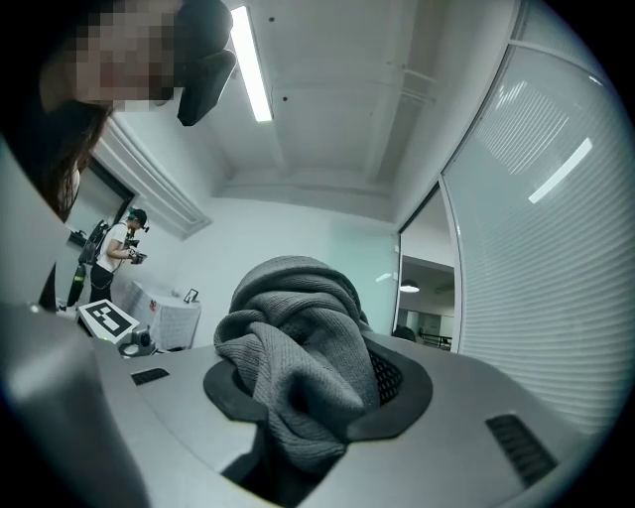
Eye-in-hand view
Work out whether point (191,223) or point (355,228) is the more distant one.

point (191,223)

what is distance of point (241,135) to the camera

191 centimetres

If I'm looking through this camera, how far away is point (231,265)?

182 centimetres

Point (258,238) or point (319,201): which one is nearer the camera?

point (258,238)

